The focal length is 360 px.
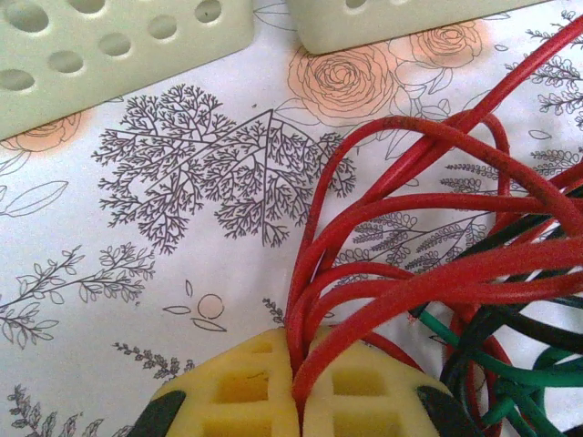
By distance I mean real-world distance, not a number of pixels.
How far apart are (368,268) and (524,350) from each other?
5.0cm

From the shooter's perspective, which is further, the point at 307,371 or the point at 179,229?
the point at 179,229

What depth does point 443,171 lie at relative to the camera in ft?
0.371

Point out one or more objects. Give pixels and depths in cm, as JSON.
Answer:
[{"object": "basket walls", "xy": [110, 55], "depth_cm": 10.5}]

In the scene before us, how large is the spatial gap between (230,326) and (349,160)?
0.206ft

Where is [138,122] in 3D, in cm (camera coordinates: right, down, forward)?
(-5.3, -3.3, 12.1)

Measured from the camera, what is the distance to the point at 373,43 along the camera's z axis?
0.425 feet

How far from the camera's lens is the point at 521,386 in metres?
0.080

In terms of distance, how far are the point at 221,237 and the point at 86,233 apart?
1.66 inches

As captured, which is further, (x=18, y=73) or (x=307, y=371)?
(x=18, y=73)

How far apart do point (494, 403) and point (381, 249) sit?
0.047 metres

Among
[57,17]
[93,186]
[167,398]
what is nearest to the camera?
[167,398]

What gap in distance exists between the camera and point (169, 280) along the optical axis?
104 mm

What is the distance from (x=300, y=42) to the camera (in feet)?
0.429

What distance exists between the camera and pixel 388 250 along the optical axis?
106 mm

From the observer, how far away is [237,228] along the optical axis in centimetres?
10.8

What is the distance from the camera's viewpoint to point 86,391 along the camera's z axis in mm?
95

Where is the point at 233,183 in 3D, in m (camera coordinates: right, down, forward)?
(-0.019, -0.011, 0.113)
